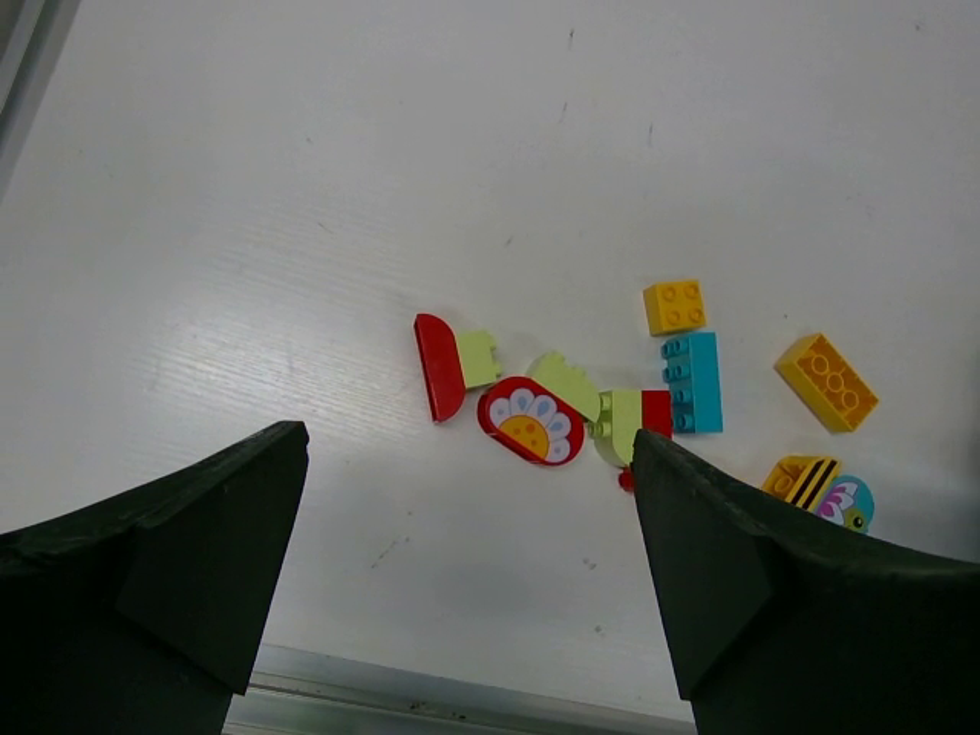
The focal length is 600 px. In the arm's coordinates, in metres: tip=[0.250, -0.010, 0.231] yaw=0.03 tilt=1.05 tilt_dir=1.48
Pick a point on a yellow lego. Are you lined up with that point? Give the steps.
Yellow lego: pixel (812, 366)
Spot straight below the gripper: (404, 456)
Offset right in the image ≈ 0.266 m
Offset up in the image ≈ 0.061 m
Image right, in the arm's axes = (cos(yaw), sin(yaw)) = (cos(0.03), sin(0.03)) = (1.000, 0.030)
Image up, in the arm's axes = (-sin(yaw), cos(yaw)) = (-0.030, 1.000)
Move = offset right · image right + offset up · image up = 0.266 · (1.000, 0.030) + 0.061 · (-0.030, 1.000) = (0.264, 0.069) m
New position = tip + move = (0.250, -0.010) + (0.264, 0.069) = (0.514, 0.059) m
Length of the move = √(0.264² + 0.069²) = 0.273 m
Lined up (within 0.02 m)? 0.273 ≥ 0.02, so no
